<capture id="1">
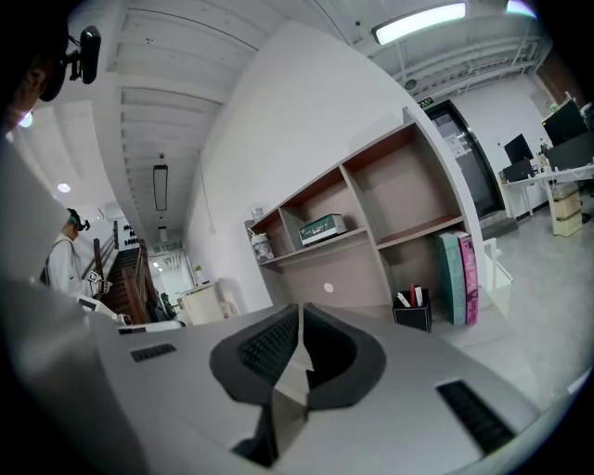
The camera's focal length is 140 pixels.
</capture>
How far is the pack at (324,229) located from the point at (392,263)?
283 mm.
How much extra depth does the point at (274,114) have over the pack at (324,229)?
203 mm.
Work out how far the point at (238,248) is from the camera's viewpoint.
1185 mm.
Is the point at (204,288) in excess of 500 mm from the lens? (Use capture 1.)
Yes.
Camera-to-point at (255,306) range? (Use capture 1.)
1204 mm.
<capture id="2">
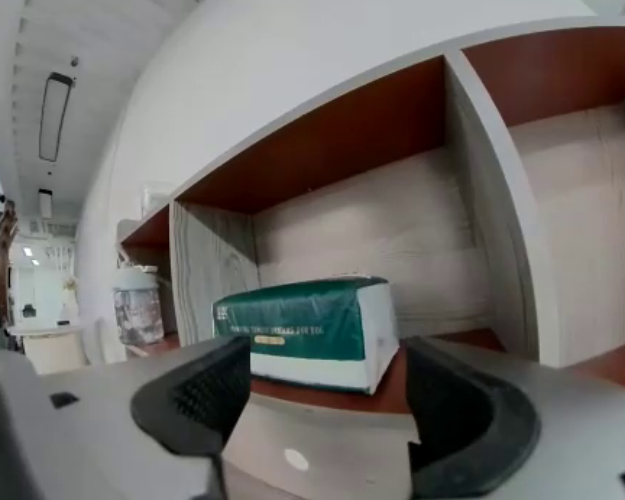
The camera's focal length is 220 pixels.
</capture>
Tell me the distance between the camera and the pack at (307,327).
147 mm.
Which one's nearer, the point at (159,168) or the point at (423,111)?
The point at (423,111).
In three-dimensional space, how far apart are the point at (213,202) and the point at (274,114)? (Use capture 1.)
1219 mm.
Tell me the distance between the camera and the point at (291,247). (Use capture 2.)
305 mm.
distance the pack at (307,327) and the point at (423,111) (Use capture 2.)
190 mm.
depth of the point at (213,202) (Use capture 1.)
1472 mm.
